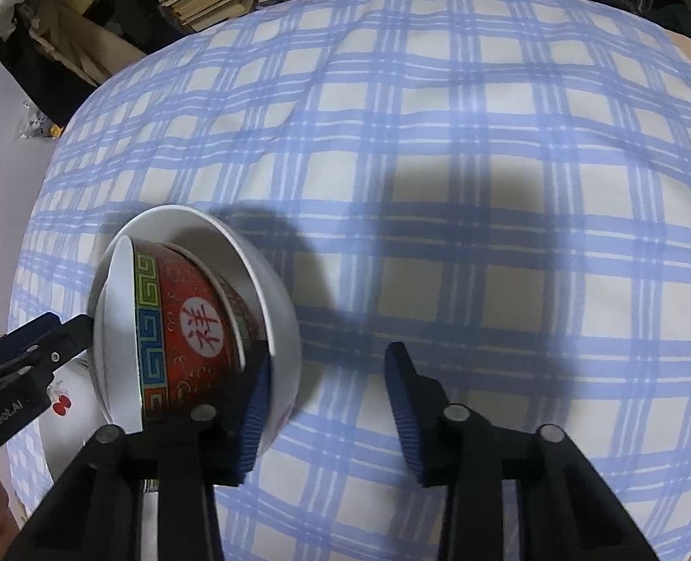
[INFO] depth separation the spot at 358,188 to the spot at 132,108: 4.1 inches.
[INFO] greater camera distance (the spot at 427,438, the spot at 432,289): The spot at 432,289.
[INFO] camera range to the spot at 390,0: 7.5 inches.
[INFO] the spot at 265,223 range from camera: 7.1 inches.
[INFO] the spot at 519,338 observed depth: 5.2 inches.
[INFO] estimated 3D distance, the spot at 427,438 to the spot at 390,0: 11.3 inches.
